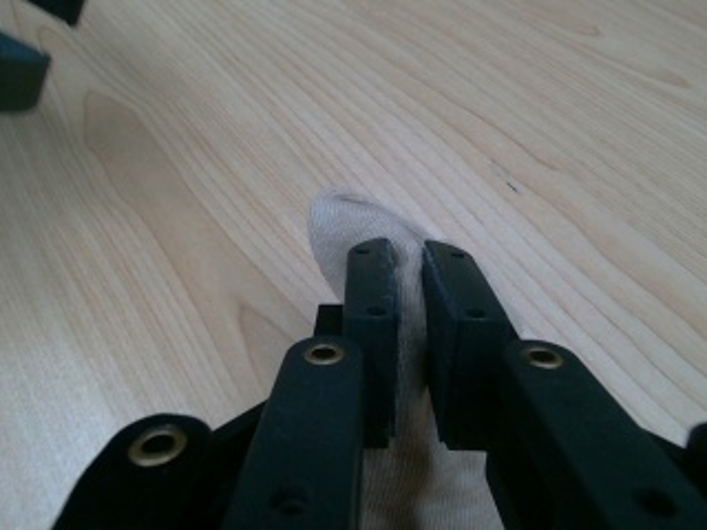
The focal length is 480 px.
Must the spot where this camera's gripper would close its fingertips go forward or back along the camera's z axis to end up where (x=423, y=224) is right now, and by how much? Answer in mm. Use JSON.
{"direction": "forward", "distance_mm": 58}

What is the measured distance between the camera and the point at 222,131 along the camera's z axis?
19.4cm

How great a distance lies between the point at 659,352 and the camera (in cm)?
14.4

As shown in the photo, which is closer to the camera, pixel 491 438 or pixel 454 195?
pixel 491 438

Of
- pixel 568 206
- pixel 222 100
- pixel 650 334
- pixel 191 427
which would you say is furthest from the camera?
pixel 222 100

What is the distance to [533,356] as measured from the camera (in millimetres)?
72

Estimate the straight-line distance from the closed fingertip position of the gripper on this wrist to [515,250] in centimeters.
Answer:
6.9

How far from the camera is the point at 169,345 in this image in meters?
0.144

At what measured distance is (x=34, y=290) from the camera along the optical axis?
0.505 feet

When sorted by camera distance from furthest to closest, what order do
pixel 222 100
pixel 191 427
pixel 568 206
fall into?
pixel 222 100
pixel 568 206
pixel 191 427

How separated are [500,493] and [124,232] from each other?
145mm

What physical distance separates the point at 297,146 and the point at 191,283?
70 millimetres

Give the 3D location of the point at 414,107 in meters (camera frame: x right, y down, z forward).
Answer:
(0.026, -0.067, 0.204)

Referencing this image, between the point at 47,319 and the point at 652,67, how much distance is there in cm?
27.2

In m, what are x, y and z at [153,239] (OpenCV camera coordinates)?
(-0.068, -0.009, 0.165)

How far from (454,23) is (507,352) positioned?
8.57 inches

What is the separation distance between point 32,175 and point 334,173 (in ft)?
0.369

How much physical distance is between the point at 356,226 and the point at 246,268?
0.064 m

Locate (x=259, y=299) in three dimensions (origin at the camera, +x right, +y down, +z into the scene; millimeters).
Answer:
(-30, 11, 153)

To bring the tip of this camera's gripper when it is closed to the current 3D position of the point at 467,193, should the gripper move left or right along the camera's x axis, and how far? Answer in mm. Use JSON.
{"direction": "right", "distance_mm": 31}

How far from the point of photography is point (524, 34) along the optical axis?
0.773 feet

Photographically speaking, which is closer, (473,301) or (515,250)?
(473,301)

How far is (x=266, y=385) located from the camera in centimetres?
13.7

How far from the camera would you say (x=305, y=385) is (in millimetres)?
65

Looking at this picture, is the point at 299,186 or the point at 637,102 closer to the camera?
the point at 299,186

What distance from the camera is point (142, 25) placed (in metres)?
0.234

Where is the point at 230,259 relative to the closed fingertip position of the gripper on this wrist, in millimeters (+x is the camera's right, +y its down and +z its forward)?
(-52, -8, 48)
